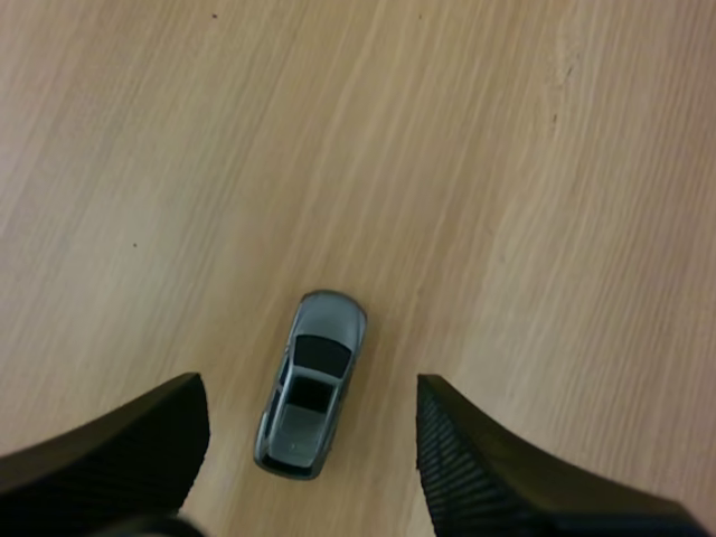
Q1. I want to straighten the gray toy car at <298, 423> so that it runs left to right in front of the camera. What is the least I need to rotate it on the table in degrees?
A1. 72°

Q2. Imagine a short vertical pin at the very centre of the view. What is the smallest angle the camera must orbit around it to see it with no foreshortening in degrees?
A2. 83°

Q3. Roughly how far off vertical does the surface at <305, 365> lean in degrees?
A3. 74°

